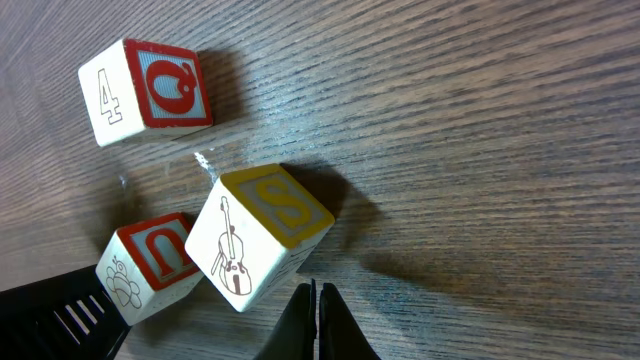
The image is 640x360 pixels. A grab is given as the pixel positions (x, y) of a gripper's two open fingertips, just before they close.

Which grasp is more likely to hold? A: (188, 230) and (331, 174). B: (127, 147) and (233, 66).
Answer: B

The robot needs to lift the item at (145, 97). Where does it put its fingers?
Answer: [[147, 20], [189, 176]]

